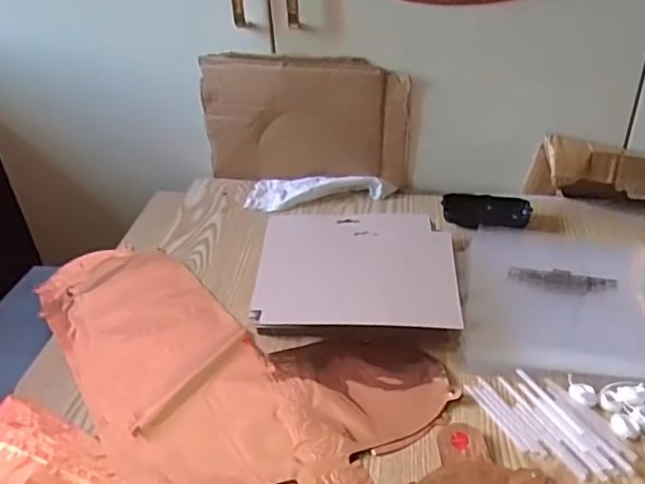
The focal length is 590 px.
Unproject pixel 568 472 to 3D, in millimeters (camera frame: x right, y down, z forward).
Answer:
(195, 183, 459)

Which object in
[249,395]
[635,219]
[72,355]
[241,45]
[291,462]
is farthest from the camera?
[241,45]

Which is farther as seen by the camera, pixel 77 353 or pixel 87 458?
pixel 77 353

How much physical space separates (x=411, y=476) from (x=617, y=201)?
49.7 cm

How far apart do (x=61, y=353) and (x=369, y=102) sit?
1.547ft

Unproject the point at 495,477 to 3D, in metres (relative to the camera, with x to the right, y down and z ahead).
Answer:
(0.134, 0.183, 0.452)

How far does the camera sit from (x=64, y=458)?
499mm

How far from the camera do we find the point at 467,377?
1.793 feet

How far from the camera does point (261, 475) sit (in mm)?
472

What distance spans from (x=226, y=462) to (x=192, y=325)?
175 millimetres

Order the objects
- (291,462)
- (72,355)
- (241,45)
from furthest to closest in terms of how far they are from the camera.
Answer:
1. (241,45)
2. (72,355)
3. (291,462)

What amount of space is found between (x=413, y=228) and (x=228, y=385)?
27.8 centimetres

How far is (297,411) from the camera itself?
52.2 cm

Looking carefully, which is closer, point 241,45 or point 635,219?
point 635,219

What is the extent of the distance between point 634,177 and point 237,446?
0.591 metres

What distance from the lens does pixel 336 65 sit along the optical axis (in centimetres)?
76.0

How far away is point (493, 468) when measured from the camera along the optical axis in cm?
45.6

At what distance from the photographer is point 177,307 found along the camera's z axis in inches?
25.37

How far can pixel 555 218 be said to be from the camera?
764mm

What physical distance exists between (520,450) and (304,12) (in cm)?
54.9

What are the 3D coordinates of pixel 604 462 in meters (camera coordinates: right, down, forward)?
(0.225, 0.176, 0.460)

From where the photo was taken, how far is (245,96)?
800mm

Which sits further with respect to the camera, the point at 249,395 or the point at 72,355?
the point at 72,355
